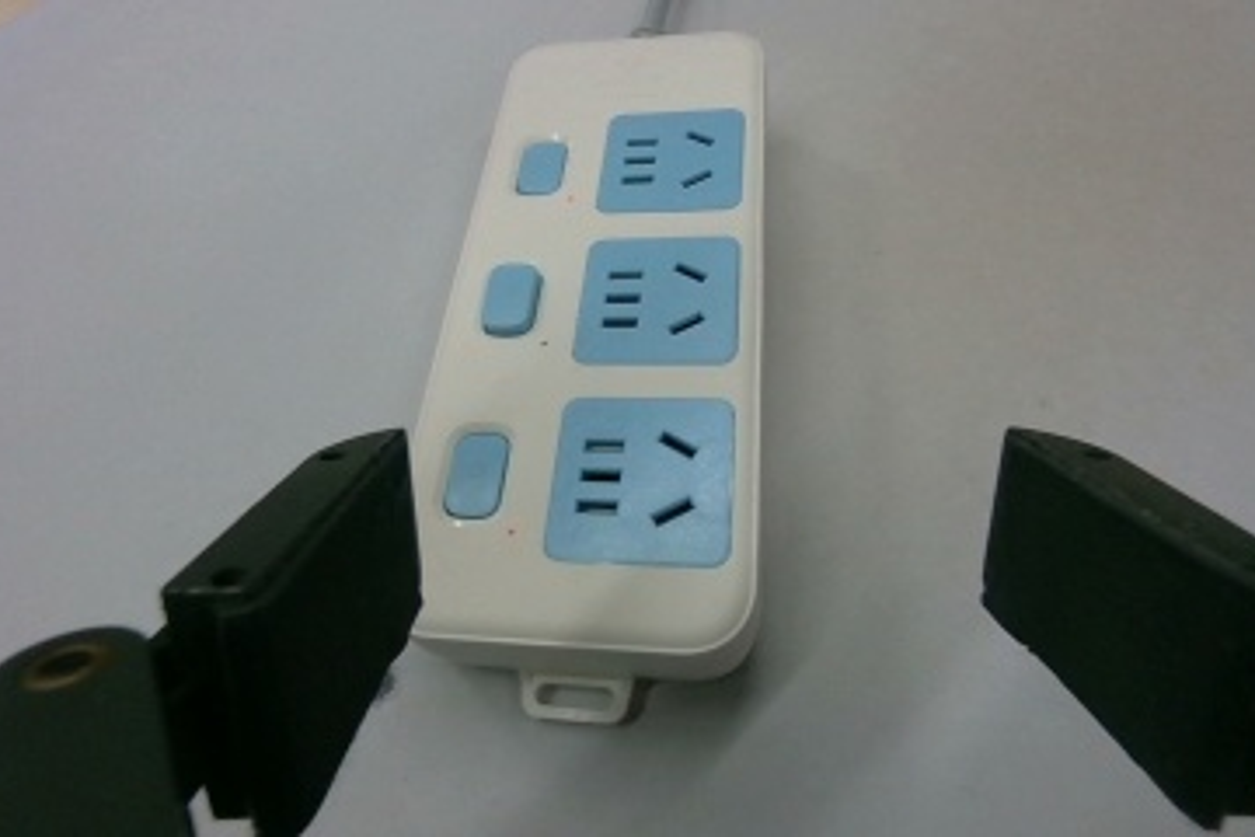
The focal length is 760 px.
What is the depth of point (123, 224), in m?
0.245
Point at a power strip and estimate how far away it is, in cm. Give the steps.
Location: (587, 451)
Edge pixels: (434, 375), (758, 379)
Size in the image = √((758 − 434)² + (379 − 375)²) = 324 px
True size ≈ 6.9 cm
Depth = focal length × true size ÷ size in the image = 760 × 6.9 ÷ 324 = 16.2 cm
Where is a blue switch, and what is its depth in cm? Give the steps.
Location: (482, 448)
Edge pixels: (469, 516), (484, 434)
Size in the image = √((484 − 469)² + (516 − 434)²) = 83 px
True size ≈ 1.7 cm
Depth = focal length × true size ÷ size in the image = 760 × 1.7 ÷ 83 = 15.6 cm
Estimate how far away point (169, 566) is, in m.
0.180
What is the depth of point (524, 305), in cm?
16.6
